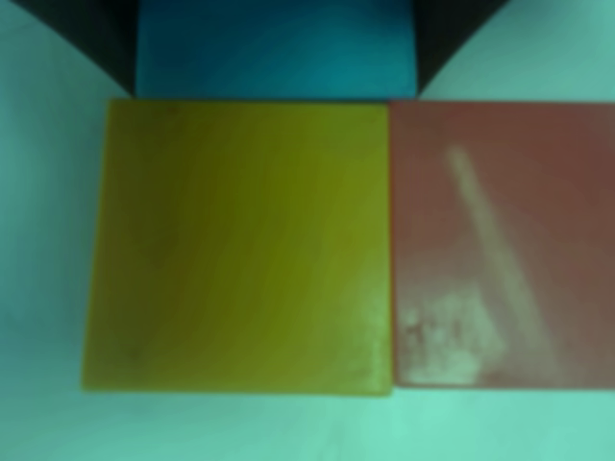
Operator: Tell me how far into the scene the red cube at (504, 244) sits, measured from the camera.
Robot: 8.4 cm
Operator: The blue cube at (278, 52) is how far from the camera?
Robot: 9.1 cm
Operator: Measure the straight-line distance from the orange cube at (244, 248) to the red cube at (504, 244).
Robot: 3.7 cm
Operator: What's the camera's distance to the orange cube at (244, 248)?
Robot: 8.2 cm
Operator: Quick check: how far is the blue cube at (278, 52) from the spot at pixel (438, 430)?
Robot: 7.4 cm
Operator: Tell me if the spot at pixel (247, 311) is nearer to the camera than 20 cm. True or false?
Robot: true
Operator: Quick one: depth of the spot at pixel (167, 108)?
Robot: 8.7 cm
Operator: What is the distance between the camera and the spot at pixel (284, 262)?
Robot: 8.2 cm
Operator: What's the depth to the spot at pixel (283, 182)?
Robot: 8.4 cm
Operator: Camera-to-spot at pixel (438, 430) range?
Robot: 11.1 cm
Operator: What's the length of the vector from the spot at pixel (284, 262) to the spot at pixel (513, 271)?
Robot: 3.2 cm
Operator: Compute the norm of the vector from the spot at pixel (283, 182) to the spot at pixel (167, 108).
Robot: 2.1 cm
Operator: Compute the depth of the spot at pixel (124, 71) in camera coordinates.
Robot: 9.6 cm
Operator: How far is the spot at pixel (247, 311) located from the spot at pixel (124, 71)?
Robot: 4.5 cm
